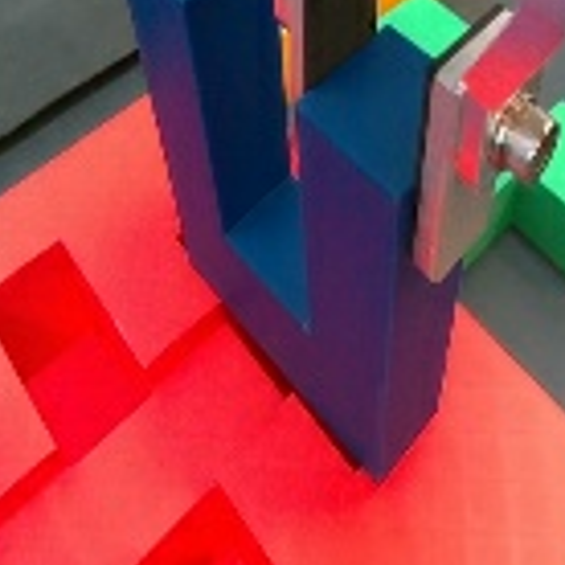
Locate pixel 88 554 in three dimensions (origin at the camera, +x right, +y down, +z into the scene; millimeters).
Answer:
(-62, 65, 209)

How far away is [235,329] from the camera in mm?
252

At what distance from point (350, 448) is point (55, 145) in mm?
245

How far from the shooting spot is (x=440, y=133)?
0.373 ft

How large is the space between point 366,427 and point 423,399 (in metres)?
0.019

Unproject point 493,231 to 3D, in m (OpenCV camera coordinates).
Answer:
(0.104, -0.019, 0.307)

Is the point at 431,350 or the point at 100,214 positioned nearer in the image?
the point at 431,350

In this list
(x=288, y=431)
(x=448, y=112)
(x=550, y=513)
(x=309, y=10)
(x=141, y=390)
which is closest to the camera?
(x=448, y=112)

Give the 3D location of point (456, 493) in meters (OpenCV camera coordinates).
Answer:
(0.055, 0.050, 0.197)

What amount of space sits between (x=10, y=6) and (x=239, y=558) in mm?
263

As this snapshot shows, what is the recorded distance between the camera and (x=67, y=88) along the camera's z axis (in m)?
0.378

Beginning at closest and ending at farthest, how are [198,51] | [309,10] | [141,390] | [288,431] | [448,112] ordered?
[448,112]
[309,10]
[198,51]
[288,431]
[141,390]

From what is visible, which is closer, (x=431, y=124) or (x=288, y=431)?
(x=431, y=124)

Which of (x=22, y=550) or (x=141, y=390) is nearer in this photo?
(x=22, y=550)

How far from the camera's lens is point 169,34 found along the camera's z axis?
0.174 m

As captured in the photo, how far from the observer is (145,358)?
0.760 feet

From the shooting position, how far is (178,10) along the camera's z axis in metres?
0.164

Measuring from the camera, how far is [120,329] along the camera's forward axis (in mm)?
238

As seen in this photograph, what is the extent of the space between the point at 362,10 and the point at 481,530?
0.399ft

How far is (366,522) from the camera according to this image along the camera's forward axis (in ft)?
0.642

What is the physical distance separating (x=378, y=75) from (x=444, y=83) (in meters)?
0.036

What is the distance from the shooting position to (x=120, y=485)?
0.720 feet

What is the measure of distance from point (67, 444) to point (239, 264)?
107mm
